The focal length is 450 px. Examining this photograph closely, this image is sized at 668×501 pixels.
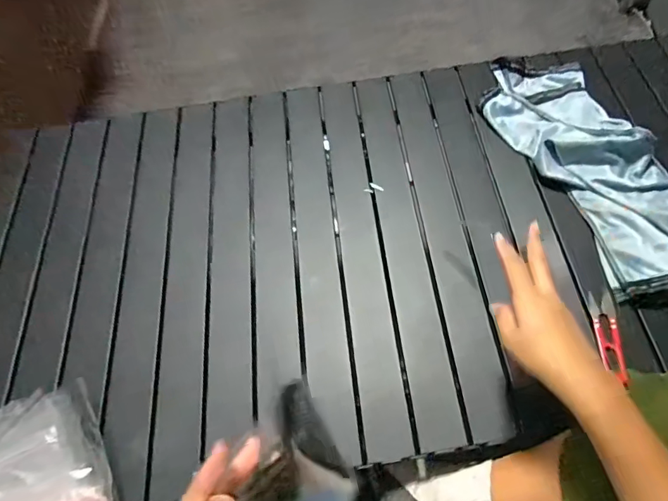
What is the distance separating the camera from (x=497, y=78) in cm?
71.6

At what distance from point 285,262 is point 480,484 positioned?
357mm

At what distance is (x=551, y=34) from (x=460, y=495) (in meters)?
1.595

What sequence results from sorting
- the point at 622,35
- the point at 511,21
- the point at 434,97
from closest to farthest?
1. the point at 434,97
2. the point at 622,35
3. the point at 511,21

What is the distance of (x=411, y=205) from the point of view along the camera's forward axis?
62.6 cm

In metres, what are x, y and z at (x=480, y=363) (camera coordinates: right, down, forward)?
(0.174, 0.134, 0.505)

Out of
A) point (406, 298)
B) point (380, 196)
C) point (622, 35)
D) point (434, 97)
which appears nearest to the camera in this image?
point (406, 298)

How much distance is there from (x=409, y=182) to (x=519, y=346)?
1.137ft

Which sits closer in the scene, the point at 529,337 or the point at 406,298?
the point at 529,337

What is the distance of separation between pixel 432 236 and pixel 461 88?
0.927 feet

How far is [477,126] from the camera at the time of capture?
2.209 feet

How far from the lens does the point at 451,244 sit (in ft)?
1.915

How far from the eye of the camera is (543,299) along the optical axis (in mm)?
370

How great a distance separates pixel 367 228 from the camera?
62.0 centimetres

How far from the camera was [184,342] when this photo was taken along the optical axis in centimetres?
56.9

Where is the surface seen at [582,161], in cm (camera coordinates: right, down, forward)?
(33.3, -11.9, 56.0)

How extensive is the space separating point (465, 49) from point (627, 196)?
131.7 cm

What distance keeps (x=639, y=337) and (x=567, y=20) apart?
1403 mm

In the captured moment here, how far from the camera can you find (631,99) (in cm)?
67.2

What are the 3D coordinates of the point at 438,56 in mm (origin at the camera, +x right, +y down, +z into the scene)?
(407, -740, 1687)

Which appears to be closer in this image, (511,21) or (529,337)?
(529,337)

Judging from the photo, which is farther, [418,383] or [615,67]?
[615,67]

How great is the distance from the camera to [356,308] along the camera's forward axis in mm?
555
